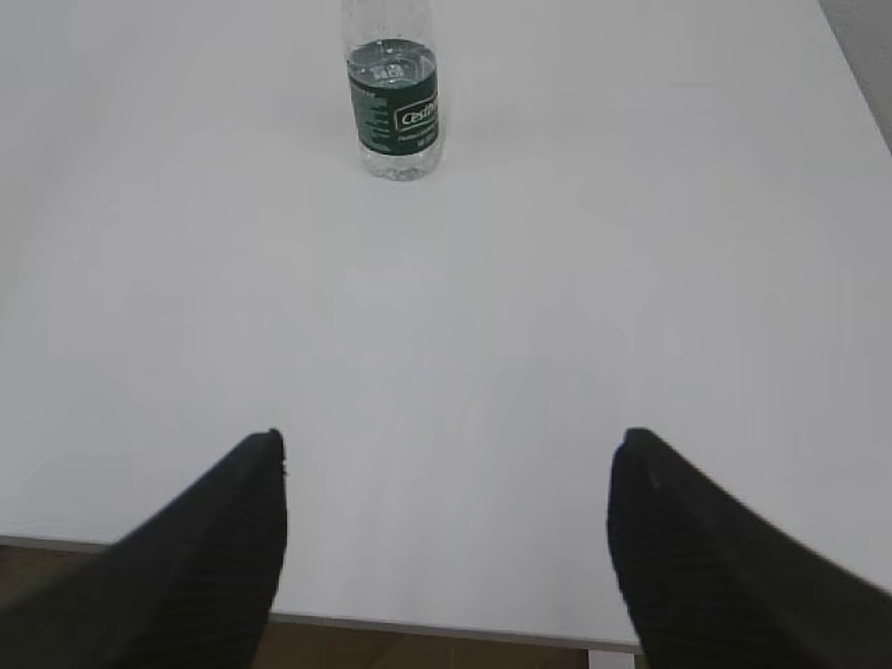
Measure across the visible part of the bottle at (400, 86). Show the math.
Actual size: about 5.8 cm
Opposite edges: (350, 93), (438, 82)
Size in pixels = sqrt((438 - 350)^2 + (93 - 82)^2) = 89 px
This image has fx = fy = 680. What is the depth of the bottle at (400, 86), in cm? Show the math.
Depth = focal length * actual size / size in pixels = 680 * 5.8 / 89 = 44.3 cm
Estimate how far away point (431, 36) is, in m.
0.441
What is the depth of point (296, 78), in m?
0.580
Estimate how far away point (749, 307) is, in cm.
42.2
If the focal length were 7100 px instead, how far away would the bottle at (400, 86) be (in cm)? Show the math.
Depth = focal length * actual size / size in pixels = 7100 * 5.8 / 89 = 462.7 cm
